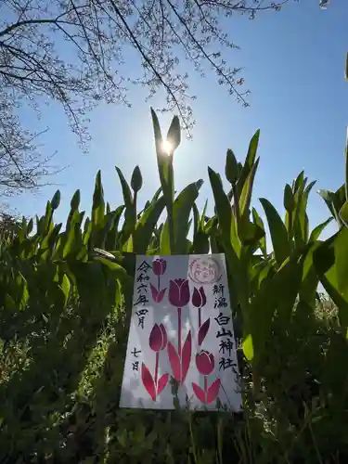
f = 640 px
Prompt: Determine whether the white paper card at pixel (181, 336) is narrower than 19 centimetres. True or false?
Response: true

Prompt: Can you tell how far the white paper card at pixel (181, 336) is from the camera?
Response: about 65.4 centimetres

